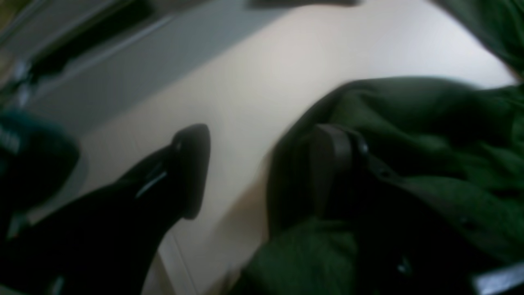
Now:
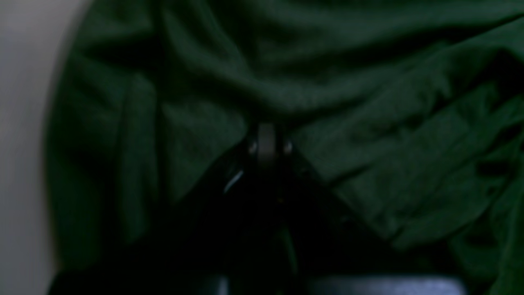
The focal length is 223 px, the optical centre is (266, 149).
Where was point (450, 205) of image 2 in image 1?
out of view
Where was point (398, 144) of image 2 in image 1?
out of view
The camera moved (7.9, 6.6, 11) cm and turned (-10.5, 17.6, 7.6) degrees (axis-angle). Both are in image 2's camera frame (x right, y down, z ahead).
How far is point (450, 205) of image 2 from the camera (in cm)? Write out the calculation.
Match in image 1: out of view, so can't triangulate
Depth by eye ≈ 11.9 cm
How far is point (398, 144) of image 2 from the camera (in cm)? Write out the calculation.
Match in image 1: out of view, so can't triangulate
Depth by eye ≈ 12.2 cm
